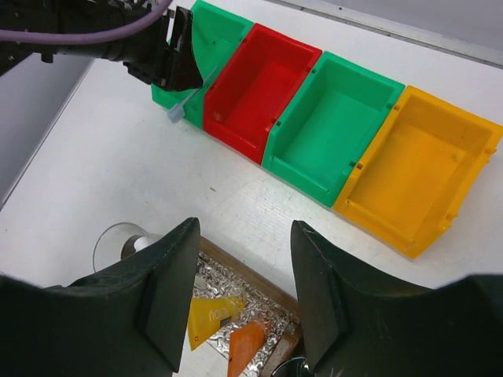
1. Relative to the hand, does the yellow bin located at (407, 186) fall on the left or right? Reply in plain English.
Relative to the gripper, the yellow bin located at (407, 186) is on the right.
2. How far forward, along the gripper's axis, is the yellow tube located at (210, 314) from the tips of the jaws? A rough figure will do. Reply in plain English.
In the gripper's forward direction, the gap from the tips to the yellow tube located at (210, 314) measures 1 inch.
3. Question for the scene: gripper goes 3 inches ahead in its facing direction — is the yellow bin located at (407, 186) still beyond it? (yes/no)
yes
